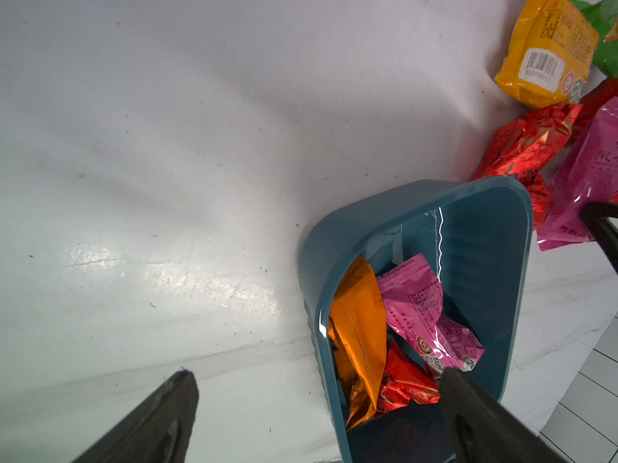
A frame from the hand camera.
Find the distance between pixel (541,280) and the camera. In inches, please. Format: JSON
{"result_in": 13.7}
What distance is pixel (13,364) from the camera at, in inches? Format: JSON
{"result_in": 5.1}
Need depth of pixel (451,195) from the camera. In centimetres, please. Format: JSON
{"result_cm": 13.5}
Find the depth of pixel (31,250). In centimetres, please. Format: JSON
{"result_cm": 11.9}
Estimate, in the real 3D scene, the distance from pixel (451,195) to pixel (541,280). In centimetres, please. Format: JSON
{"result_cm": 32.5}
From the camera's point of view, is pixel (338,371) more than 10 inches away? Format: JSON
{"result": false}
